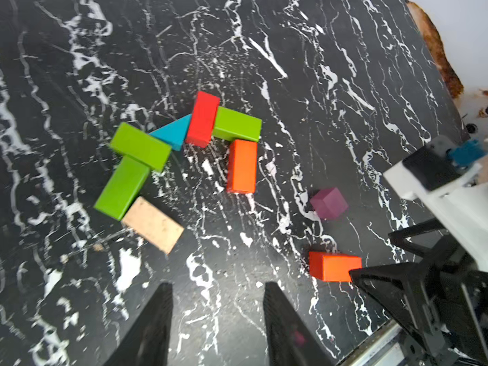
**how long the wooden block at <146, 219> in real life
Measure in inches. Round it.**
I make the wooden block at <146, 219> about 2 inches.

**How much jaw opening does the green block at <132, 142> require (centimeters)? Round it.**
3 centimeters wide.

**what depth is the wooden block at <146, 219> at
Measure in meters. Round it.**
Somewhere near 0.24 meters.

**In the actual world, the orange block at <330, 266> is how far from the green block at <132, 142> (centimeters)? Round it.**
roughly 27 centimeters

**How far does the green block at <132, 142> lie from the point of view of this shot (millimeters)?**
Estimated at 250 millimeters.

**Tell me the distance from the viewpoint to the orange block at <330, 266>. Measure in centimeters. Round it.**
Estimated at 28 centimeters.

